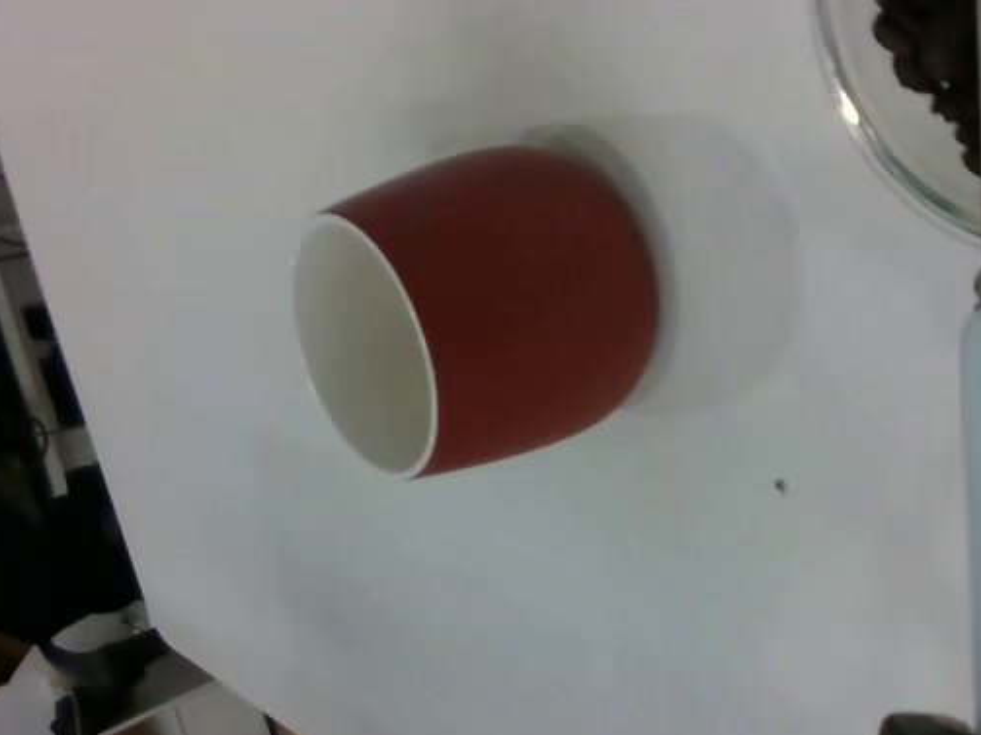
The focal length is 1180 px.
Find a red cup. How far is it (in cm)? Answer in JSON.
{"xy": [478, 297], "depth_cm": 32.3}
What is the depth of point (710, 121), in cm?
32.9
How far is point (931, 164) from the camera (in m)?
0.214
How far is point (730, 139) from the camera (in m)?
0.326
